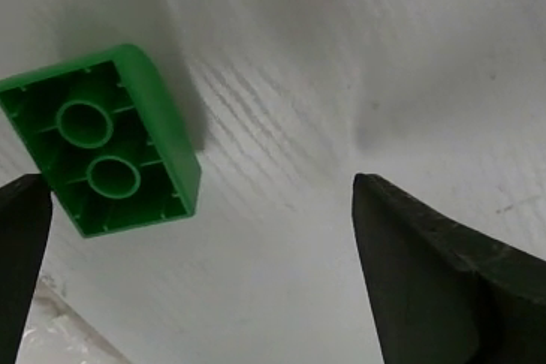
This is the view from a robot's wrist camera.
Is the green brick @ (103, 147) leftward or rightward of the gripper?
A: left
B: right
A
